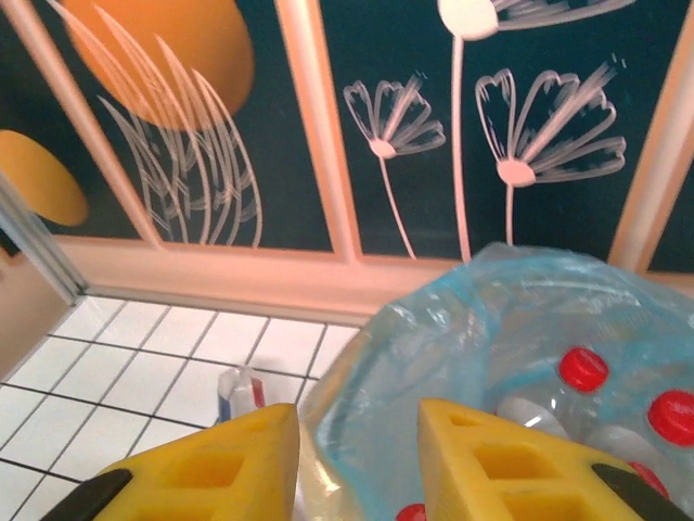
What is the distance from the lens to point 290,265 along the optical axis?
67.0cm

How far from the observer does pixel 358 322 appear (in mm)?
665

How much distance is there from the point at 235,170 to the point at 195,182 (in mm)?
76

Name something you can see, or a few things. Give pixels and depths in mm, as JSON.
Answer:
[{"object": "bin", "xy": [434, 326], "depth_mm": 284}]

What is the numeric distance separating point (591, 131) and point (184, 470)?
0.47m

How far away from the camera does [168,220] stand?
0.68 m

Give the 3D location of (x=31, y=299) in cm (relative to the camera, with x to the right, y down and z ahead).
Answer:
(-59.7, 6.4, 80.5)

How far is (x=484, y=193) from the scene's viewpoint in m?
0.49

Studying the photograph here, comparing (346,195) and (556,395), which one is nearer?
(556,395)

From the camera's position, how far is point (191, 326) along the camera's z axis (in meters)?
0.72

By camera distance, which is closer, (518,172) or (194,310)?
(518,172)

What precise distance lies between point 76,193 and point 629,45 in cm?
76.4

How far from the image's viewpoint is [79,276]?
864 mm

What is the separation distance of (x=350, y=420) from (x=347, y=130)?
35.2 cm

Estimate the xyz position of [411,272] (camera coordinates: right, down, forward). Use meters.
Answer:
(0.092, 0.011, 0.610)

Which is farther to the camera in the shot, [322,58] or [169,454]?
[322,58]

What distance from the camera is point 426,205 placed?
0.53 metres

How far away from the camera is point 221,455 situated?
0.07m
